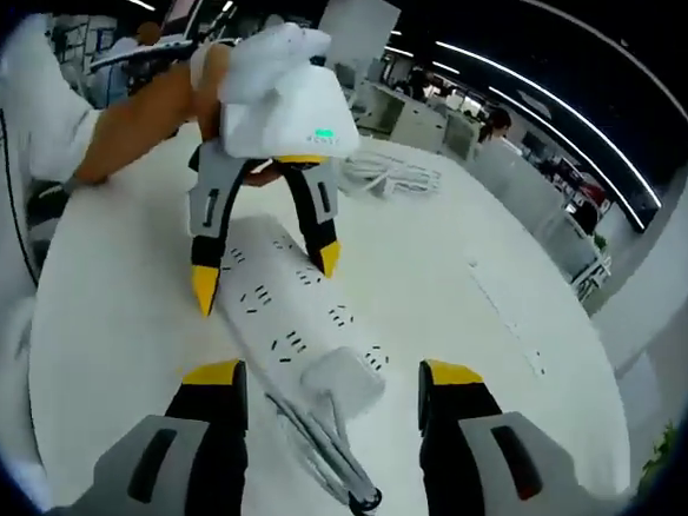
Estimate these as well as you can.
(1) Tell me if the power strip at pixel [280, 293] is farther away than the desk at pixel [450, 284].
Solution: Nope
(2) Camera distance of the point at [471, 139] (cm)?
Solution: 164.7 cm
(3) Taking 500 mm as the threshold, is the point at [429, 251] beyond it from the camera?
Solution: Nope
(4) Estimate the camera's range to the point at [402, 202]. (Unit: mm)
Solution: 451 mm
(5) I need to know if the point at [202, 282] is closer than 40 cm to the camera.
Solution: Yep
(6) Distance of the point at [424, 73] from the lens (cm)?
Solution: 382.3 cm
